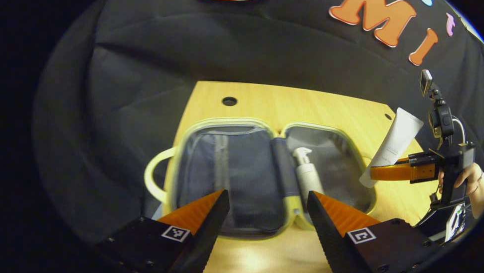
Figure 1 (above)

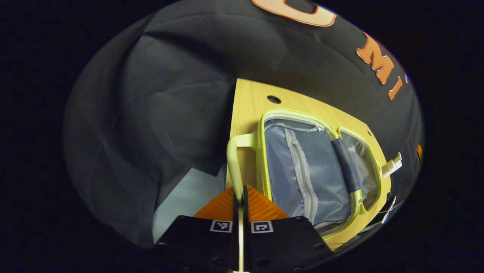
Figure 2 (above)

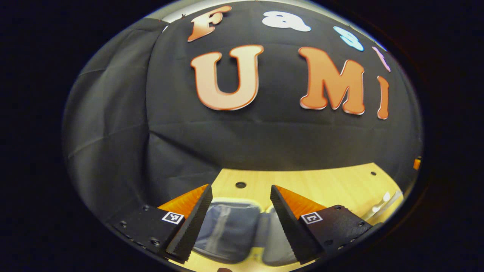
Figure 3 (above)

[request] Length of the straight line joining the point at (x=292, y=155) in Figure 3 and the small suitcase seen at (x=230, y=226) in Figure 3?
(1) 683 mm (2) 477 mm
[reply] (2) 477 mm
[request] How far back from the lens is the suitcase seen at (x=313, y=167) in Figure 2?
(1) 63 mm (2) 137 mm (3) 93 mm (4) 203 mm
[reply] (4) 203 mm
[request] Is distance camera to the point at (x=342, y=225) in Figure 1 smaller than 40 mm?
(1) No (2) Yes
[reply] (1) No
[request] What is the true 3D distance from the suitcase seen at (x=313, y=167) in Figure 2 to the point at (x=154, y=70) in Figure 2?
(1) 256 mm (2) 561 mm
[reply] (2) 561 mm
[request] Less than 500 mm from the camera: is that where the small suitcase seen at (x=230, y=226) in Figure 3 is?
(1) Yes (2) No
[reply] (1) Yes
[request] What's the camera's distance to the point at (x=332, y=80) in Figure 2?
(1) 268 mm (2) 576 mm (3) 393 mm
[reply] (3) 393 mm
